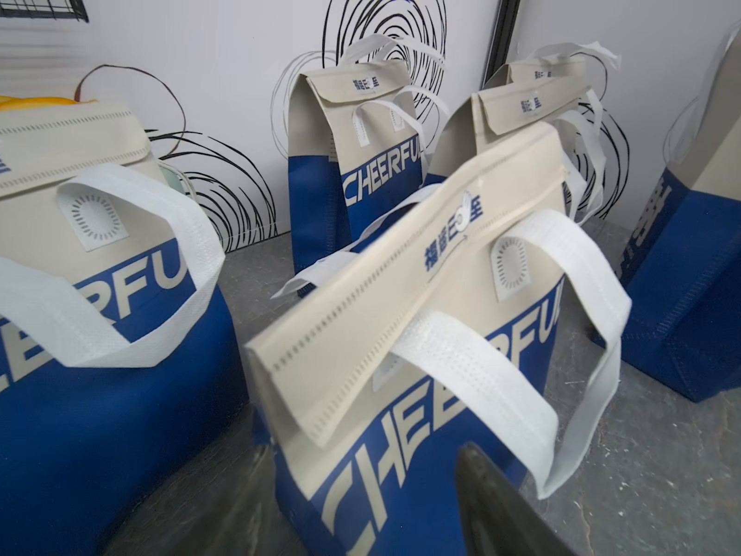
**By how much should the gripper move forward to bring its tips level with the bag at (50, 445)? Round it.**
The remaining forward travel before the fingers are even with the bag at (50, 445) is 2 in.

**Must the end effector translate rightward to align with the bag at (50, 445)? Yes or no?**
no

